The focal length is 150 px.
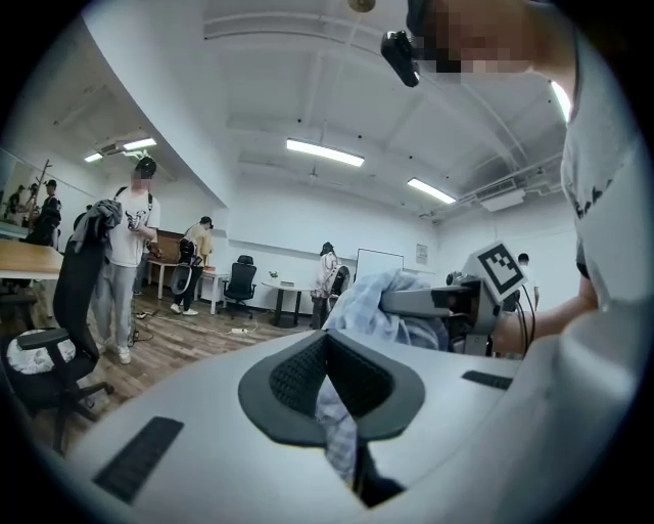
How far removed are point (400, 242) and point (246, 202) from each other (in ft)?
11.849

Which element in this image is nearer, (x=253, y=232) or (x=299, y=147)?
(x=299, y=147)

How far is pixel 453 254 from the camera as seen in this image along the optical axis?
3213mm

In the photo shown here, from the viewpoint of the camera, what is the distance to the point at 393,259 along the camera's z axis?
10.427ft

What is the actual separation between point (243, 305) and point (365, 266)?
8.551 ft

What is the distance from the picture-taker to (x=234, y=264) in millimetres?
2734

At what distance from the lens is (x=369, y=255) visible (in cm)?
308.5

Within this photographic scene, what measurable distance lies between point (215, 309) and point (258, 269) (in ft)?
3.661

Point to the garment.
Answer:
(336,426)

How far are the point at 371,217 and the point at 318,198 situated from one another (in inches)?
51.10

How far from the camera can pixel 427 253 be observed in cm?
369.2

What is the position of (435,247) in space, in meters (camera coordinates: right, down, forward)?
(3.102, -0.304, 3.763)

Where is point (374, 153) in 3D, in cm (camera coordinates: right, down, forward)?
(86.7, -183.0, 231.6)

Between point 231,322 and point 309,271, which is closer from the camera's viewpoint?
point 231,322

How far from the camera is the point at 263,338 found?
1.880 meters

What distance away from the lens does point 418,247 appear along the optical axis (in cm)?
364.2

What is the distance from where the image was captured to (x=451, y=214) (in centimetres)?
331.1
